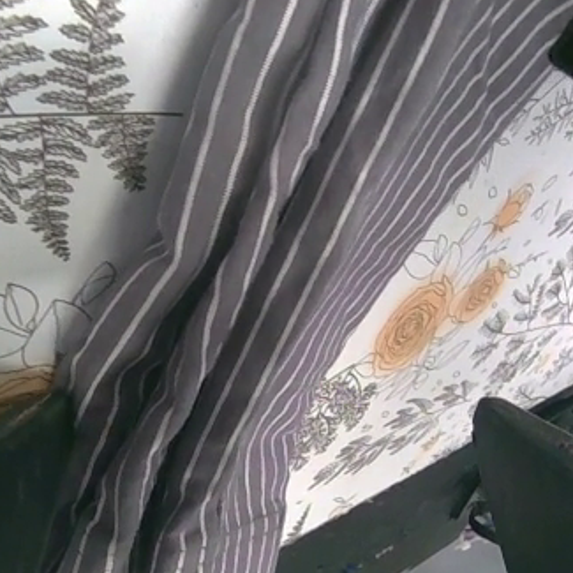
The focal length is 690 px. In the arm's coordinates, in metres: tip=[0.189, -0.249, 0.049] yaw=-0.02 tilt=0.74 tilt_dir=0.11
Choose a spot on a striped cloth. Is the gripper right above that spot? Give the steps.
Striped cloth: pixel (390, 32)
Spot straight below the gripper: (237, 382)
Gap right in the picture ≈ 0.044 m
Gap up in the picture ≈ 0.066 m
Picture right, in the arm's axes = (cos(yaw), sin(yaw)) = (cos(-0.02), sin(-0.02)) = (1.000, -0.020)
Picture up, in the arm's axes = (-sin(yaw), cos(yaw)) = (0.020, 1.000)
Move = gap right * picture right + gap up * picture up = 0.044 * (1.000, -0.020) + 0.066 * (0.020, 1.000) = (0.045, 0.065) m
New position = tip + move = (0.189, -0.249) + (0.045, 0.065) = (0.234, -0.184) m
Length of the move = sqrt(0.045^2 + 0.065^2) = 0.079 m
Lined up (within 0.02 m)? 0.079 >= 0.02, so no
